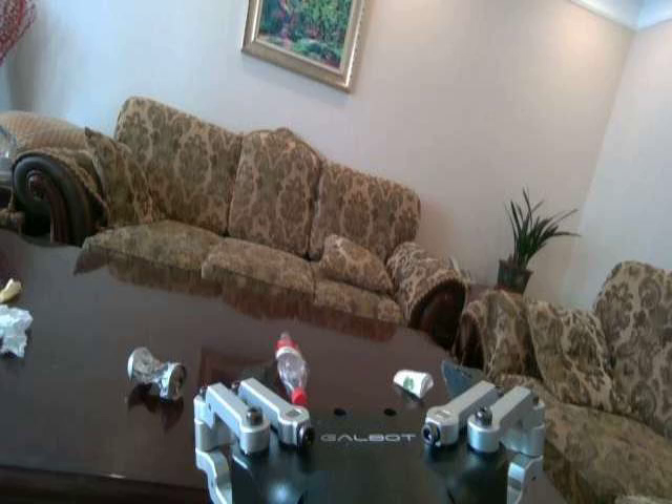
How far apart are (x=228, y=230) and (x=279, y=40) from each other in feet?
3.668

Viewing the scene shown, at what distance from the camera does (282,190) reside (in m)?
2.347

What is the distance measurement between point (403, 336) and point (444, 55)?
1982 mm

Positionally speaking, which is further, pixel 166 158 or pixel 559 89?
pixel 559 89

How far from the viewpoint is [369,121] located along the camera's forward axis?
2.677 meters

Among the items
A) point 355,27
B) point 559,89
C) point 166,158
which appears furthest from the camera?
point 559,89

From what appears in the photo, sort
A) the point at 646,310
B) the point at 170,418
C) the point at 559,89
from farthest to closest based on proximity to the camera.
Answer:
the point at 559,89 → the point at 646,310 → the point at 170,418

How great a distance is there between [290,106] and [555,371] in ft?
6.941

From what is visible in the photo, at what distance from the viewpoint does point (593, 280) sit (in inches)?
112.59

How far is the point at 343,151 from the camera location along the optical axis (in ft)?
8.814

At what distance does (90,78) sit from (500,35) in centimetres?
306.0

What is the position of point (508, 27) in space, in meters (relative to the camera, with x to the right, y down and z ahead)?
(1.346, -1.366, 2.706)

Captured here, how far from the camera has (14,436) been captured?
54.4 cm

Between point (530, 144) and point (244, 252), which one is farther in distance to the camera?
point (530, 144)

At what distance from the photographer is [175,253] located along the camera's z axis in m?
1.719

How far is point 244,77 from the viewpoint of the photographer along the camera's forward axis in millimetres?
2505

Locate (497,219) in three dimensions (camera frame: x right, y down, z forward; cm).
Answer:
(136.0, -23.6, 294.3)

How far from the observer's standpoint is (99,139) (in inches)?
65.86

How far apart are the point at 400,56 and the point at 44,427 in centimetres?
266.2

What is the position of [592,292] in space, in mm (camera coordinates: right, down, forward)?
(2122, 229, 2842)

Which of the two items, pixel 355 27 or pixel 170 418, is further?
pixel 355 27

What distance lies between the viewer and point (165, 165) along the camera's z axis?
7.192 feet

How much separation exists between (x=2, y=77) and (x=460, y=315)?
10.496 feet
